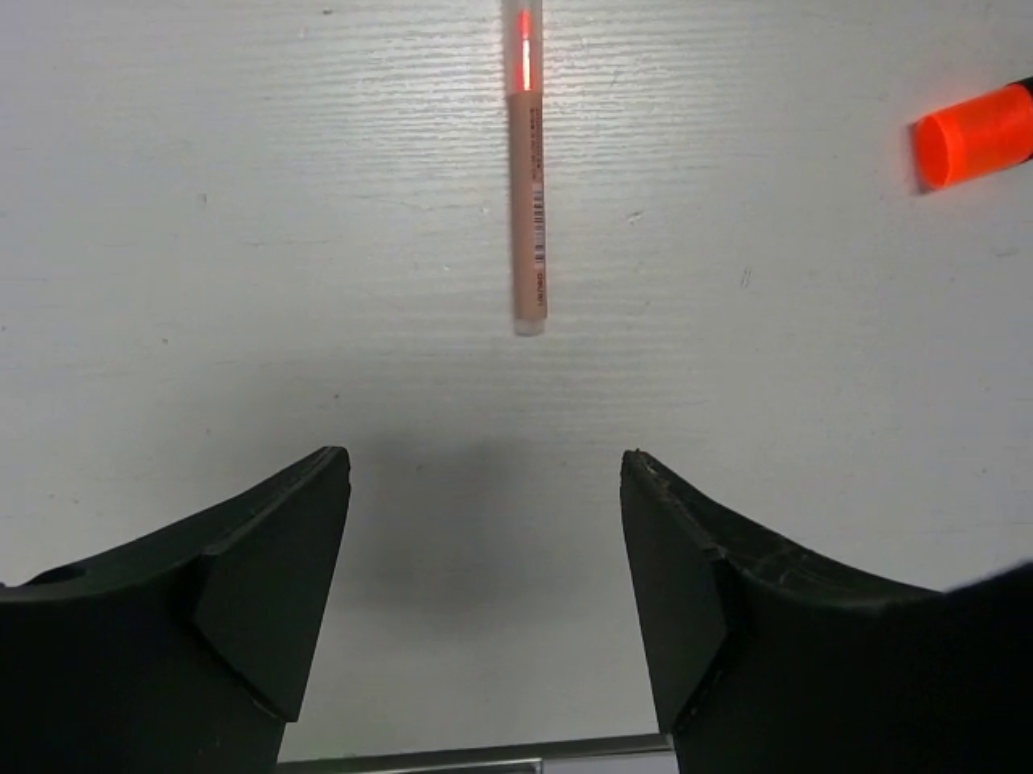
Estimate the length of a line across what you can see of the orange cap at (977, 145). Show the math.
Real size ≈ 2.7 cm
Edge pixels: (963, 102), (987, 174)
Size in pixels = √((987 − 963)² + (174 − 102)²) = 76 px
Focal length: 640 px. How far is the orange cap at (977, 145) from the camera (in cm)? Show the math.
Depth = focal length × real size / size in pixels = 640 × 2.7 / 76 = 22.7 cm
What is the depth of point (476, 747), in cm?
27.9
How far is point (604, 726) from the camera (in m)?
0.281
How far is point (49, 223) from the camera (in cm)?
21.5
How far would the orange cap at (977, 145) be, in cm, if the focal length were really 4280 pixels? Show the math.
Depth = focal length × real size / size in pixels = 4280 × 2.7 / 76 = 152.1 cm
